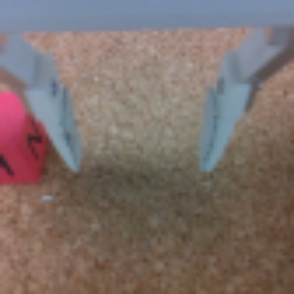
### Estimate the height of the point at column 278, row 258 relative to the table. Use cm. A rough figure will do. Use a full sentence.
Relative to the table, the height of the point at column 278, row 258 is 0 centimetres.

